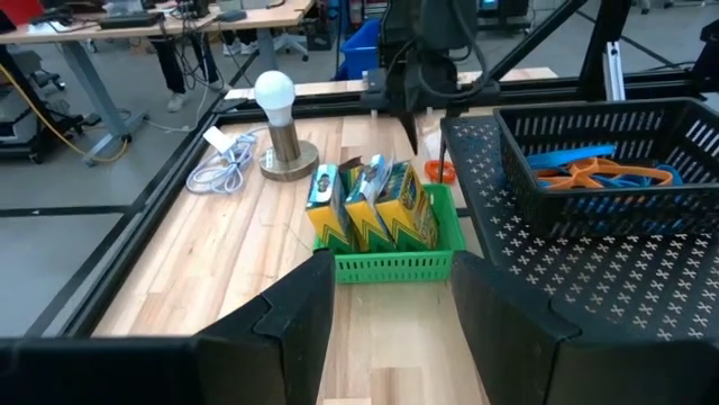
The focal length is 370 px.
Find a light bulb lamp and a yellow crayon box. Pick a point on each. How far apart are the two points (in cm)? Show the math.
Light bulb lamp: pixel (290, 159), depth ~ 57.6 cm
Yellow crayon box: pixel (328, 215), depth ~ 35.9 cm
Offset across the image ~ 11.6 cm
Depth offset = 57.6 - 35.9 = 21.7 cm
Straight-line distance = sqrt(offset across the image**2 + depth offset**2) = sqrt(11.6**2 + 21.7**2) = 24.6 cm
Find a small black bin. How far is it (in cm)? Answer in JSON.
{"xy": [663, 131], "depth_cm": 29.5}
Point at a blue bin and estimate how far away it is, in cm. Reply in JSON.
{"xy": [361, 45], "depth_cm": 182.7}
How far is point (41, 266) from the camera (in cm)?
165.8
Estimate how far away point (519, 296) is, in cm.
7.4
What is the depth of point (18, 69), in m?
2.168
